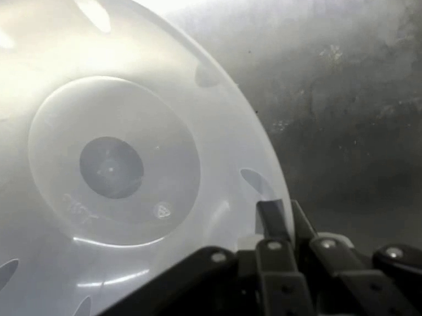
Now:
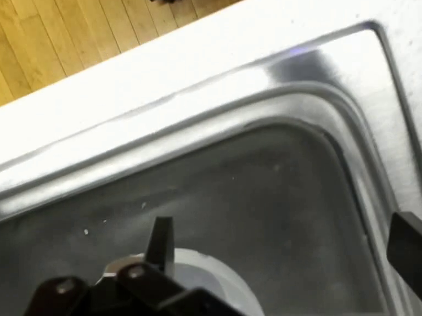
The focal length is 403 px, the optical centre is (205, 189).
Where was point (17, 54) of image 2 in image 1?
out of view
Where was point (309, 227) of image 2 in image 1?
out of view
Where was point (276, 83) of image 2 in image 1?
out of view
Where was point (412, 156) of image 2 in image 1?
out of view
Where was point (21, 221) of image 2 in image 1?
out of view
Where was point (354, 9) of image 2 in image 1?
out of view
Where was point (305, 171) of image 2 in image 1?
out of view
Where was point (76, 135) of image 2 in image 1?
out of view
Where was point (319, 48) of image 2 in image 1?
out of view
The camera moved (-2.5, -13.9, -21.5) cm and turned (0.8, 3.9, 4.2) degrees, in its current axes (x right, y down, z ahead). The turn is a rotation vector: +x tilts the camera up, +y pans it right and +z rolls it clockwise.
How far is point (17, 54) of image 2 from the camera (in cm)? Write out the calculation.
Same point in image 1: out of view, so can't triangulate
Estimated depth ≈ 111.2 cm
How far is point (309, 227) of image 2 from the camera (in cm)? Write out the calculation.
Same point in image 1: out of view, so can't triangulate
Estimated depth ≈ 31.1 cm
